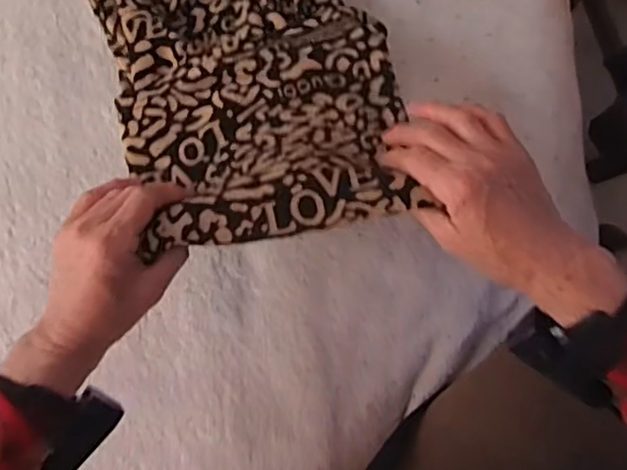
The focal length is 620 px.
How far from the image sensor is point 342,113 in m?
0.477

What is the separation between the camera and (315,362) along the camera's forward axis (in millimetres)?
560

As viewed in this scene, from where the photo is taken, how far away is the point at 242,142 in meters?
0.478

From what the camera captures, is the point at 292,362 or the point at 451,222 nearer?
the point at 451,222

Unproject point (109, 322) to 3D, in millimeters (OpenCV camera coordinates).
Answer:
(-135, 57, 417)

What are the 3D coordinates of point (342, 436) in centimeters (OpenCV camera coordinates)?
(2.6, 17.9, 57.4)

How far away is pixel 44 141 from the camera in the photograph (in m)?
0.569

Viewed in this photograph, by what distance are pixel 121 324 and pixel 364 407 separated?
0.808ft

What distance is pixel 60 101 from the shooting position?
1.868 feet

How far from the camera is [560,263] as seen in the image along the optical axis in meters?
0.392

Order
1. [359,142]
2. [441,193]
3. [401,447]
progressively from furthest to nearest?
[401,447]
[359,142]
[441,193]

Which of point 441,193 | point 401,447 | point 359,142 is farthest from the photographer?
point 401,447

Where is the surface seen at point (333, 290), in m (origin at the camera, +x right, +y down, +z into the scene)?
(0.018, 0.049, 0.563)

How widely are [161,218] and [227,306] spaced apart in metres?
0.167

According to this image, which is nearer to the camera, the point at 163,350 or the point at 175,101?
the point at 175,101

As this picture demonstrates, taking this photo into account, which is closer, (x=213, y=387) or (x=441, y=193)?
(x=441, y=193)

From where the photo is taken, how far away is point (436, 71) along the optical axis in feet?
1.830

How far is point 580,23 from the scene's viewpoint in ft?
3.074

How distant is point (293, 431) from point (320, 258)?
0.515ft

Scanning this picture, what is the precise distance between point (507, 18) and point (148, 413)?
476 mm

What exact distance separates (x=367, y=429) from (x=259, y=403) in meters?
0.100

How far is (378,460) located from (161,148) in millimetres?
307

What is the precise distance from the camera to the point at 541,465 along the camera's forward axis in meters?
0.487
